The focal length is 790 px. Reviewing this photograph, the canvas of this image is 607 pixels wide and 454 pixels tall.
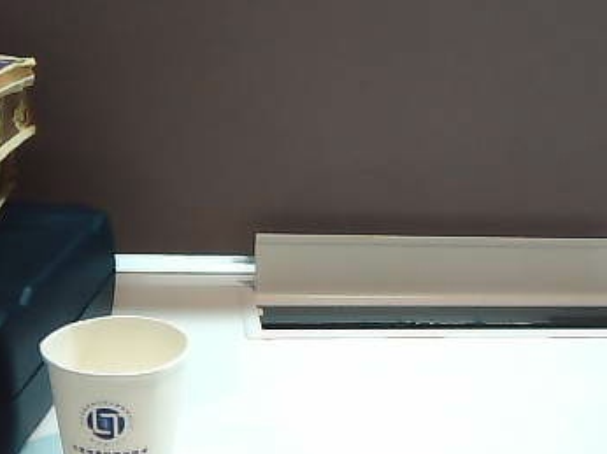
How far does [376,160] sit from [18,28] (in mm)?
325

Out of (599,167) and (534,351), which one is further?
(599,167)

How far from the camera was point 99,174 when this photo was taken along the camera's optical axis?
71.5 centimetres

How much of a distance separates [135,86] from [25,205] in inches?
5.67

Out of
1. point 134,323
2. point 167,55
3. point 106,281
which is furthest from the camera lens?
point 167,55

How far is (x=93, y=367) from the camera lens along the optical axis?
0.433m

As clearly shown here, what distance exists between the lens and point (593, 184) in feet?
2.566

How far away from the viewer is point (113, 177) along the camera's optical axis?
718mm

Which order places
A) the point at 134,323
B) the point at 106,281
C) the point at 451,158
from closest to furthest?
1. the point at 134,323
2. the point at 106,281
3. the point at 451,158

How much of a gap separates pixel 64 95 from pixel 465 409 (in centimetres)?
42.2

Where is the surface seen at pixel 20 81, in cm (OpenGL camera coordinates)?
(-20.8, 10.6, -60.0)

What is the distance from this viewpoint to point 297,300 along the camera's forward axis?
71.3 cm

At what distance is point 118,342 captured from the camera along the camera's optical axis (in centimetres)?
43.6

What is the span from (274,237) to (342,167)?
0.306 feet

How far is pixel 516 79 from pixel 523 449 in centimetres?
37.6

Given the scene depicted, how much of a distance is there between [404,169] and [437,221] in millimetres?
64

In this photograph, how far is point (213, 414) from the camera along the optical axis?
1.673 ft

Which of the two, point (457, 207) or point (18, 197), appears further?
point (457, 207)

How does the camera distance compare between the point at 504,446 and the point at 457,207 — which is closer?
the point at 504,446

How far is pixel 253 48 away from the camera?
0.699m

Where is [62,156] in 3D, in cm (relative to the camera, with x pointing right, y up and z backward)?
(-21.0, 6.1, -70.6)

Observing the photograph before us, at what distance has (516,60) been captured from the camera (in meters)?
0.733

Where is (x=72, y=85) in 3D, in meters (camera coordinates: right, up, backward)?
(-0.195, 0.120, -0.689)
